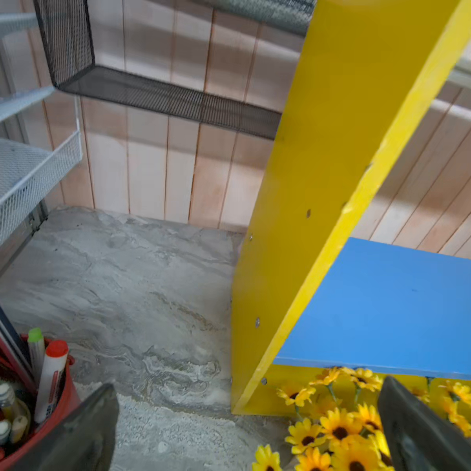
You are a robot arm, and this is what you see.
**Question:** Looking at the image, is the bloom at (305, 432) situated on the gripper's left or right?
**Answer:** Right.

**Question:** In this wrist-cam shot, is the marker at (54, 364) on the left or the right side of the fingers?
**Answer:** Left.

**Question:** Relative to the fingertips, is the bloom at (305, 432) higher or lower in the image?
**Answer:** Lower.

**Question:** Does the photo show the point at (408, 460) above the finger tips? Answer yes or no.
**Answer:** No.

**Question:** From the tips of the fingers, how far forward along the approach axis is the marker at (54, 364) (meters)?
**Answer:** Approx. 0.084 meters.

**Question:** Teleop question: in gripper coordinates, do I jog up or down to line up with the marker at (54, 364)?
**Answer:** Down.

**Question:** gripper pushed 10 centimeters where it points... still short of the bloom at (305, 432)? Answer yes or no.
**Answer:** No.

